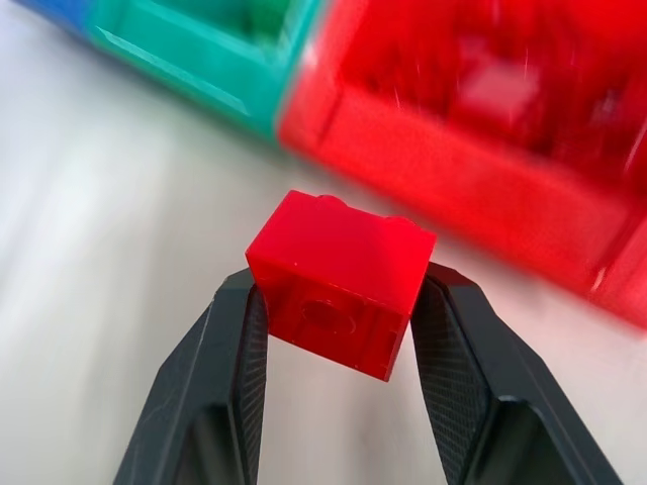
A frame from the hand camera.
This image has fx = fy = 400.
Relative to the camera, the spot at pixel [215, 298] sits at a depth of 80mm.
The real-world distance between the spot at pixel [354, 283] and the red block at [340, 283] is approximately 3mm.
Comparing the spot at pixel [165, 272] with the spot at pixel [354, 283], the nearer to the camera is the spot at pixel [354, 283].
